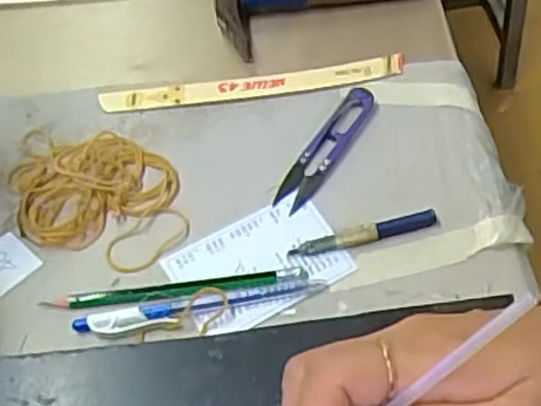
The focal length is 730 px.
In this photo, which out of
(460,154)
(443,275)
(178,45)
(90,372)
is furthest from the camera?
(178,45)

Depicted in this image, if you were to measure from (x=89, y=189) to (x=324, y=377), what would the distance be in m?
0.253

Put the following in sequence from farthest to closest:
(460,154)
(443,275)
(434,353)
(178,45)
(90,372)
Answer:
1. (178,45)
2. (460,154)
3. (443,275)
4. (90,372)
5. (434,353)

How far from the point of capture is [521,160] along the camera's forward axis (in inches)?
53.86

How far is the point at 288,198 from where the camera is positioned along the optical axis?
44.1 cm

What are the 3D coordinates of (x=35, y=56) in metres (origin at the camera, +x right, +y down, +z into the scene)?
(-0.169, -0.105, 0.525)

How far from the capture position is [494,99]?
1.442m

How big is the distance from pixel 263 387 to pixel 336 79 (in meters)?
0.234

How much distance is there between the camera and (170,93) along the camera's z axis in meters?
0.487

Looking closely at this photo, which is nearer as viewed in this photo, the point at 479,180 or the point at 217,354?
the point at 217,354

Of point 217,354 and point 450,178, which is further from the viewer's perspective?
point 450,178

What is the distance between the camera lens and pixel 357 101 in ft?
1.559

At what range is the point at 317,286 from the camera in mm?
405

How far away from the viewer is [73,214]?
43.5 cm

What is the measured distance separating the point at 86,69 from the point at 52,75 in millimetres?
24

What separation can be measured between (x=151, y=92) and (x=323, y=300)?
190 millimetres

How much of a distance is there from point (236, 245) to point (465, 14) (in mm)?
1150

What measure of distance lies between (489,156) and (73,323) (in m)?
0.267

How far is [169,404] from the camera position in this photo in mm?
329

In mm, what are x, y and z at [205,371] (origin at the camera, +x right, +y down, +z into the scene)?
(-30, 78, 337)

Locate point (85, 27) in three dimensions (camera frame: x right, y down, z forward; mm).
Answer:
(-138, -130, 543)

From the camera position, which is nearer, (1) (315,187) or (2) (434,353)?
(2) (434,353)

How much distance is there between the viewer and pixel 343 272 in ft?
1.353
